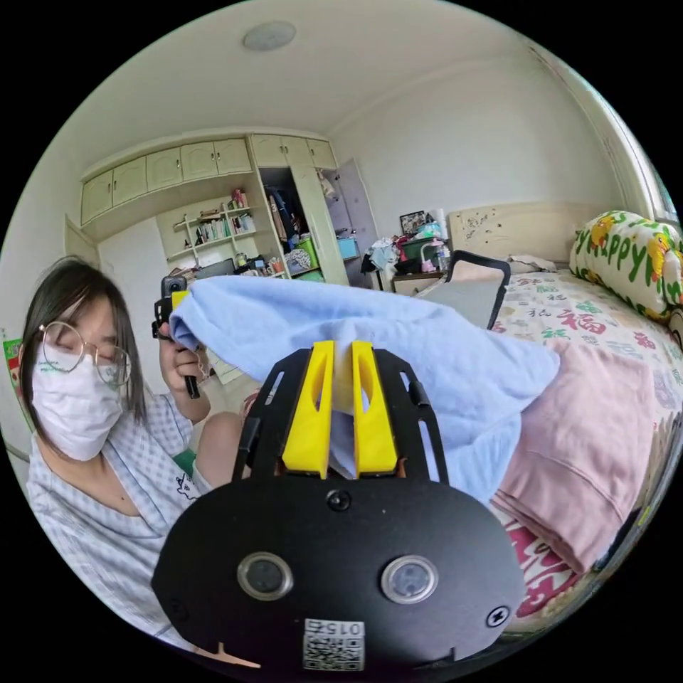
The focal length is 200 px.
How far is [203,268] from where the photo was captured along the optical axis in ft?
6.310

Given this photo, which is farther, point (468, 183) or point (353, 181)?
point (353, 181)

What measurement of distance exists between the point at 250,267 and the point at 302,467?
2557 mm

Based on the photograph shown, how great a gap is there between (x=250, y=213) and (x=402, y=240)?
1.964m

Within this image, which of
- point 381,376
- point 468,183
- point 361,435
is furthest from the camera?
point 468,183

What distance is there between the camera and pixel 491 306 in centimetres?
73.2

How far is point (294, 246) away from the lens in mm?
2306

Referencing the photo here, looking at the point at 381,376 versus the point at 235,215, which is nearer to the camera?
the point at 381,376

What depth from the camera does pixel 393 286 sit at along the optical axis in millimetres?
2152

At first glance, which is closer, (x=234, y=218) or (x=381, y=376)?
(x=381, y=376)

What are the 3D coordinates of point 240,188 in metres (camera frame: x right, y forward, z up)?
(-1.338, 1.957, 2.076)

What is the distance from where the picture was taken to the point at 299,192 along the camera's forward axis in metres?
2.045

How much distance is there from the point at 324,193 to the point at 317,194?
223 millimetres

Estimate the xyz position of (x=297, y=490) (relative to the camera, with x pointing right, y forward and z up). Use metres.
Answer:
(-0.012, 0.046, -0.040)

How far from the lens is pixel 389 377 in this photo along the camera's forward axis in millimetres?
91

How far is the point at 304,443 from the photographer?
65mm

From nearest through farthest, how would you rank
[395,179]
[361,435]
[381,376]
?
[361,435] → [381,376] → [395,179]

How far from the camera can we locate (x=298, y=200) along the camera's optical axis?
2.139 metres

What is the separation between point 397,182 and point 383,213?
0.457 m

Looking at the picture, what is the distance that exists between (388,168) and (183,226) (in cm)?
263.4

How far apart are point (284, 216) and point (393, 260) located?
141.9 cm

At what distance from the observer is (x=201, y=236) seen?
184.6 cm

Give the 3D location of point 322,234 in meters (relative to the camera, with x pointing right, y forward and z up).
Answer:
(-0.255, 2.369, 1.446)
